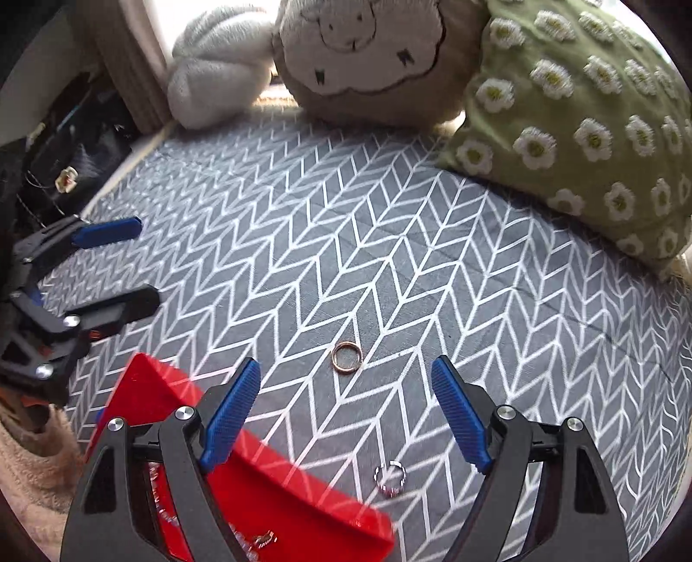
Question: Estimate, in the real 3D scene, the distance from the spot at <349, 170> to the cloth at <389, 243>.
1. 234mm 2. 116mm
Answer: 2

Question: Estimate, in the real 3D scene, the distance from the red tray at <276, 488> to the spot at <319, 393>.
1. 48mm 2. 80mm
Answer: 2

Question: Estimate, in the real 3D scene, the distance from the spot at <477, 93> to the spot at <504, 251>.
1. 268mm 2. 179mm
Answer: 2

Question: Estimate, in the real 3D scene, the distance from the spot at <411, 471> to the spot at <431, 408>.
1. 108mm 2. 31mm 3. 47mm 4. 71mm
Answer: 3

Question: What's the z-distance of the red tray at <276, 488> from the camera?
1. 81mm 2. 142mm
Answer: 2

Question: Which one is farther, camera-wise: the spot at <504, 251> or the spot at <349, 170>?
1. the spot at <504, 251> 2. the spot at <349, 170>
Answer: 2

